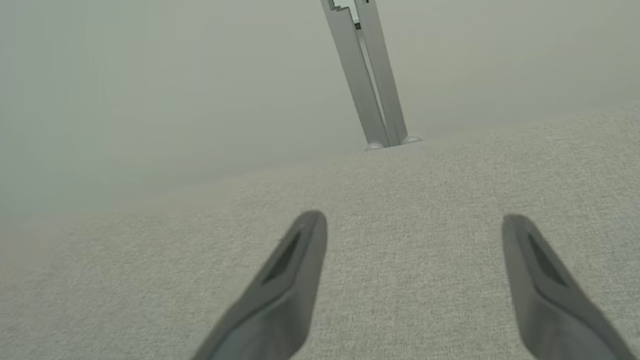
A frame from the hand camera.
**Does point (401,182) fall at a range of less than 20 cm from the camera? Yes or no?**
No

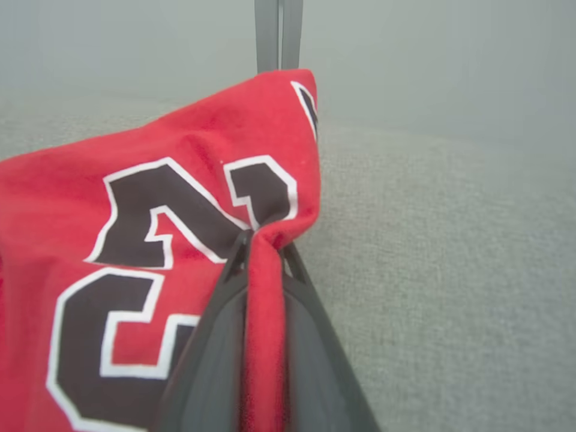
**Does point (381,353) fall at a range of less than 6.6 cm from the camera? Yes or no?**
No

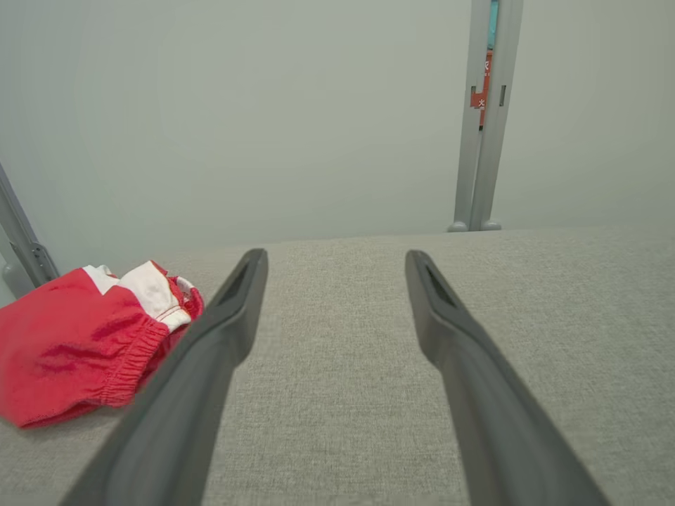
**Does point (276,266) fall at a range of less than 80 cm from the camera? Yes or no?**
Yes

